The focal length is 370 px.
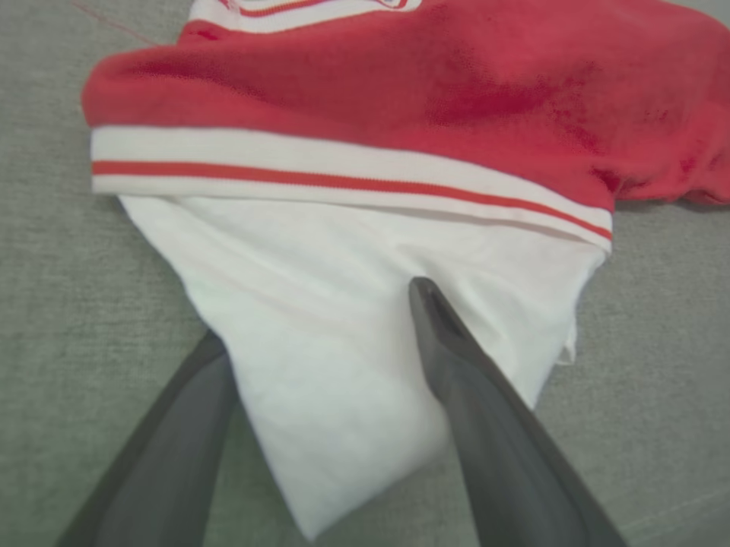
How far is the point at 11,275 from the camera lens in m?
0.088

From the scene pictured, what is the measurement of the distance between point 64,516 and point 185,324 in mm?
51

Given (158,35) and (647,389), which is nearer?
(158,35)

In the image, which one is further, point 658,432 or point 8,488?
point 658,432

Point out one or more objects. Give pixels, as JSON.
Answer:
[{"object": "striped band", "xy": [320, 170]}]

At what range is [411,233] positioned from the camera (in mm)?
128

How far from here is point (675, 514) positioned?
0.140m

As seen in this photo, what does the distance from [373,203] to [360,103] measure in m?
0.034

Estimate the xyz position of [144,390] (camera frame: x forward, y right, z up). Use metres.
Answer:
(0.094, -0.057, -0.030)

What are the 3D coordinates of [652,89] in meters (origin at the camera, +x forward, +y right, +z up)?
(0.161, 0.127, 0.081)

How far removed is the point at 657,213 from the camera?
0.190 m

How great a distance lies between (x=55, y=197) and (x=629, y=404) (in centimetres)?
20.9

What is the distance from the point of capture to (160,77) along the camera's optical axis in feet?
0.329

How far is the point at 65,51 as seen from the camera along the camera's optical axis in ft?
0.347

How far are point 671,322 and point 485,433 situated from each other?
157 millimetres

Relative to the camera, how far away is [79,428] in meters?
0.087

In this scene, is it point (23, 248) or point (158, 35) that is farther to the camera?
point (158, 35)

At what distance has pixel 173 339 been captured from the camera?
0.326 feet
